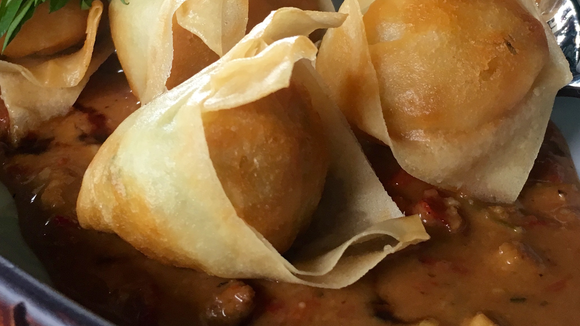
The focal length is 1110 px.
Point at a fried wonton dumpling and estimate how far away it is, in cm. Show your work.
Location: (249, 170)
Endpoints: (95, 156), (417, 218)
Span in pixels = sqrt((417 - 95)**2 + (218 - 156)**2) = 328 px
Physical span ~ 6.1 cm
Depth = focal length * physical span / span in pixels = 1110 * 6.1 / 328 = 20.6 cm
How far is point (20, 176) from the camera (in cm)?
23.0
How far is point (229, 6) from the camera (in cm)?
23.1
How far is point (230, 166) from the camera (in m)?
0.20
